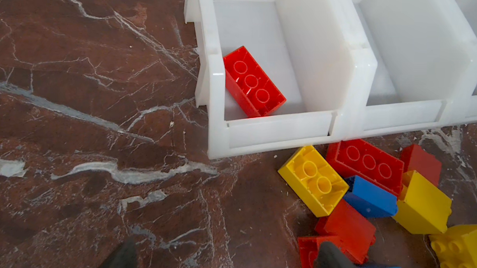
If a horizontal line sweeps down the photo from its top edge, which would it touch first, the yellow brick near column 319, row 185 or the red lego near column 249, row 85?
The red lego.
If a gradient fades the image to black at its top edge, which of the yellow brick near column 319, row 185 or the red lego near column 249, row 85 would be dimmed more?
The red lego.
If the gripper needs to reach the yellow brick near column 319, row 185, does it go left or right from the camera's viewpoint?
Right.
